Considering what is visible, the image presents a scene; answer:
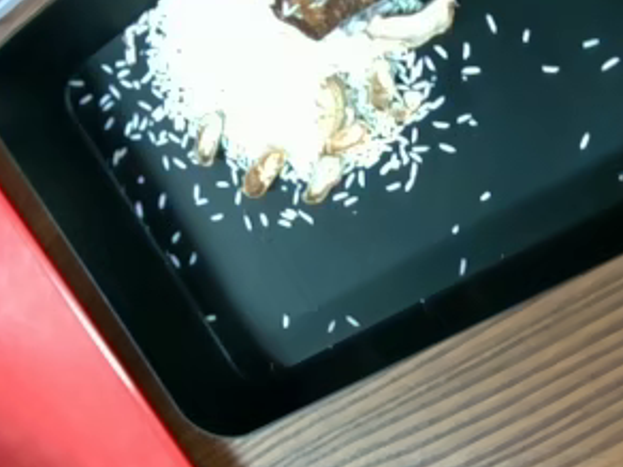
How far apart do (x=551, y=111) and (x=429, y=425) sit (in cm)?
14.9

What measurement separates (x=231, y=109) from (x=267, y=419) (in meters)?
0.133

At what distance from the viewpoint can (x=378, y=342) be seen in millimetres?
300

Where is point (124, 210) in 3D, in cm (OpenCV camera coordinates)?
(-8.4, -1.0, 32.7)

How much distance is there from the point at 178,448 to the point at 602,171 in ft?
0.761

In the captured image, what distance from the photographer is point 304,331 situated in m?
0.317

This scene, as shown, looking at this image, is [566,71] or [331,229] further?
[331,229]

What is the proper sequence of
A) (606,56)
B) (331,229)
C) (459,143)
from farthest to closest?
(331,229) > (459,143) > (606,56)

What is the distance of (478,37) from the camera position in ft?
0.875

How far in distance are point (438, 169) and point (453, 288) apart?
0.051 m

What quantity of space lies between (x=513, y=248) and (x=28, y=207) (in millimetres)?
228

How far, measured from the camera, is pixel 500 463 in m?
0.305

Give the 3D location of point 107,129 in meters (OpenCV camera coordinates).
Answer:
(-0.090, -0.046, 0.324)

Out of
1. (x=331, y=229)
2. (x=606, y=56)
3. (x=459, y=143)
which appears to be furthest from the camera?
(x=331, y=229)

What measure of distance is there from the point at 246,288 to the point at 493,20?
0.156 m

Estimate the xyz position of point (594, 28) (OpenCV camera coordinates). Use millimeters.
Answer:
(106, -76, 254)

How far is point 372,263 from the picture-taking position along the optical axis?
0.982 ft

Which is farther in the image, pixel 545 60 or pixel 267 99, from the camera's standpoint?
pixel 267 99

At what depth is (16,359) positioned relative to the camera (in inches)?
14.52

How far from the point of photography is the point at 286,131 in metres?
0.295

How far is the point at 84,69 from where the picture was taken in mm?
321

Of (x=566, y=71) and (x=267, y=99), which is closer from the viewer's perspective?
(x=566, y=71)

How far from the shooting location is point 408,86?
0.277 metres
